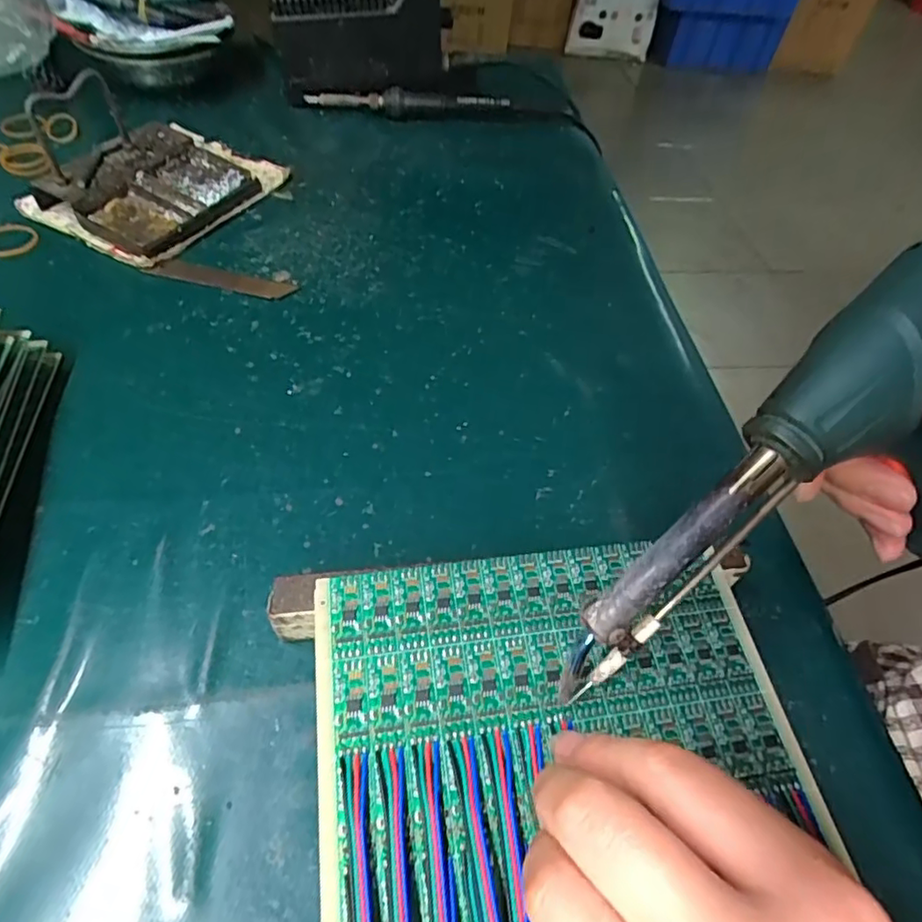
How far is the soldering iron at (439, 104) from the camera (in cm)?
52.9
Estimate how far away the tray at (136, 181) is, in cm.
40.4
